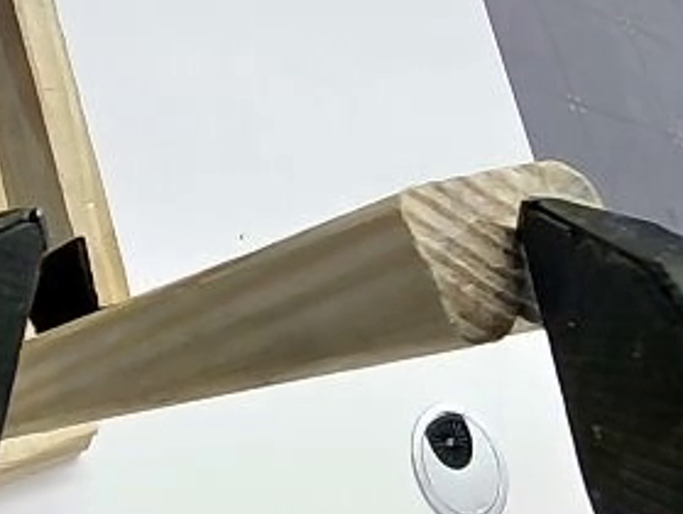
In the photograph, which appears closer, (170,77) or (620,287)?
(620,287)

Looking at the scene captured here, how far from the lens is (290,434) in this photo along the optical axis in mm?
317

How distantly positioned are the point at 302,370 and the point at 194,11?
1.072 ft

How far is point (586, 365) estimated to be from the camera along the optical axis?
8.6 cm

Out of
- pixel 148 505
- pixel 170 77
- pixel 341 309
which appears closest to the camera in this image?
pixel 341 309

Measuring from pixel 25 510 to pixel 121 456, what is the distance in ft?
0.12

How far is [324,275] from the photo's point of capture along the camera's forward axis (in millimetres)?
104

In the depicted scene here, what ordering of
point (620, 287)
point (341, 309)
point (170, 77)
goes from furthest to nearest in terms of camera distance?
point (170, 77) > point (341, 309) > point (620, 287)

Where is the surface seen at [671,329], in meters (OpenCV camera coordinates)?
(0.029, 0.006, 0.069)

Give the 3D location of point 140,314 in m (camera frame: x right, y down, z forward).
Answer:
(-0.035, 0.010, 0.126)

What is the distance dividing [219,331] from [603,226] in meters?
0.06

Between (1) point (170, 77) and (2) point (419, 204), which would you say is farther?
(1) point (170, 77)

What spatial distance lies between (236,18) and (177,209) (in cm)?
13.7

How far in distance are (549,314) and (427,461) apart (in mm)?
269

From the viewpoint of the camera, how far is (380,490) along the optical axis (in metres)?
0.33

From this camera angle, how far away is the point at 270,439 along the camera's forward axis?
311 mm

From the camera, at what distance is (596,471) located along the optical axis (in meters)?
0.09

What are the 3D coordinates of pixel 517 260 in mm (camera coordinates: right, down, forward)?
(23, 0, 102)

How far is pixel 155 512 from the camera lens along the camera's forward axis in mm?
274

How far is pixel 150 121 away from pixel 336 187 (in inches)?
4.12

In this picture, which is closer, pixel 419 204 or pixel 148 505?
pixel 419 204

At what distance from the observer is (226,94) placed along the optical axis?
0.38m

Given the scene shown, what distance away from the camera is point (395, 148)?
0.43 metres
